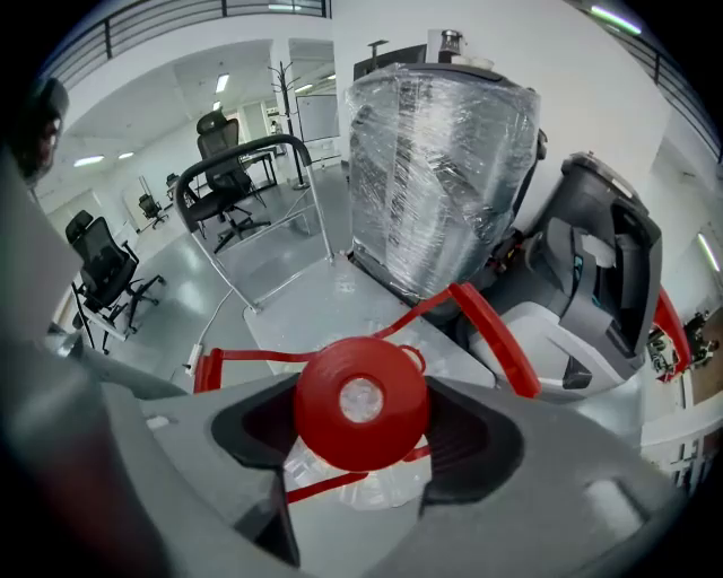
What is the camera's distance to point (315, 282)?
0.894 meters

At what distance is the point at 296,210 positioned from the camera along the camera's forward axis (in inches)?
69.35

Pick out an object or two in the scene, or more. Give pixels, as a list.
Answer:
- red cap (359, 384)

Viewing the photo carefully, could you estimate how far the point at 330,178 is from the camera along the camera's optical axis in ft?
7.875

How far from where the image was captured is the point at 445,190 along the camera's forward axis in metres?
0.427

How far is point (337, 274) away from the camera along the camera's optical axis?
921 mm

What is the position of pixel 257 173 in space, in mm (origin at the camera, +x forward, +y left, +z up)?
(2483, 1957, 2242)

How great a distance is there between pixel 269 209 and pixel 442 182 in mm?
2113

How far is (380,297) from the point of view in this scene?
2.723 feet

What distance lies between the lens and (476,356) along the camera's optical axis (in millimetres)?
649

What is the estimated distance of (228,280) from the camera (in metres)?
0.573

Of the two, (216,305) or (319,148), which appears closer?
(216,305)

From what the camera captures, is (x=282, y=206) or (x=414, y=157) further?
(x=282, y=206)

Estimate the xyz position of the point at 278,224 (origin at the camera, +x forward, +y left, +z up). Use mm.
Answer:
(611, 333, 277)

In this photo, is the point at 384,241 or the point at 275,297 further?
the point at 275,297

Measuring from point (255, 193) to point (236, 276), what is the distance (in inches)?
95.41

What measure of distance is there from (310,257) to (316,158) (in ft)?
9.890

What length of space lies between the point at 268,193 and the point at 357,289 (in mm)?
2470
